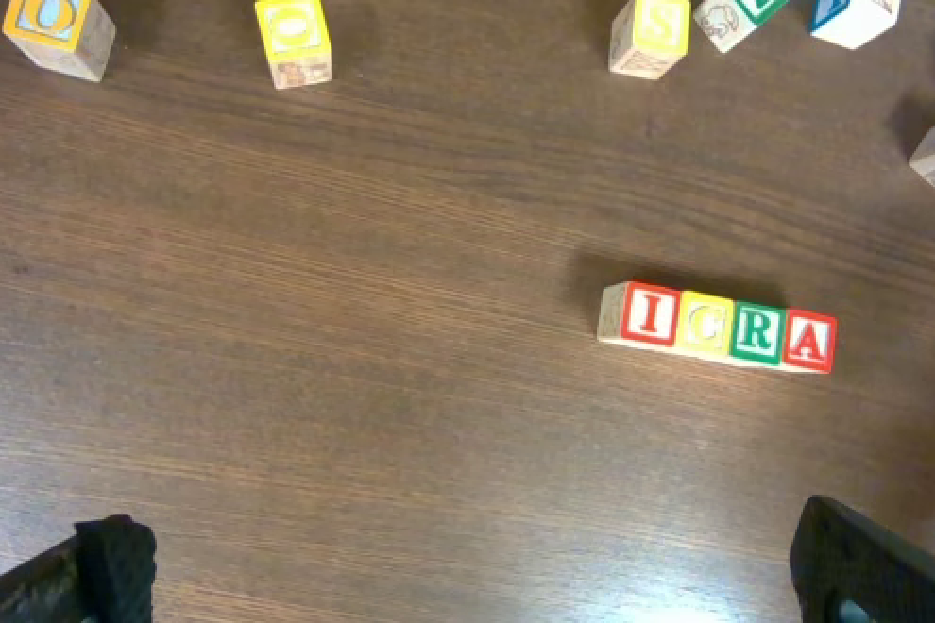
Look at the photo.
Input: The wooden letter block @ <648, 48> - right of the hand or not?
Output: yes
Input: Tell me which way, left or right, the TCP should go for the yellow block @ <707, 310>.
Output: right
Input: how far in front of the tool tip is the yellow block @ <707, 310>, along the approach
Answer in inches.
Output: 8.6
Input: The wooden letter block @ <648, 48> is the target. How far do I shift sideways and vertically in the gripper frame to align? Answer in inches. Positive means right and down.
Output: (4.0, -2.5)
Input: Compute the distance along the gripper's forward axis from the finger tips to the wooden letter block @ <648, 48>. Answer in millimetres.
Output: 279
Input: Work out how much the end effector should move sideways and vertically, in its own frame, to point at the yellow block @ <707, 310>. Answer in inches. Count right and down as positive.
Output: (5.2, 2.3)
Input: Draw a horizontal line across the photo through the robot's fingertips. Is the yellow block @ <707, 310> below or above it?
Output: above
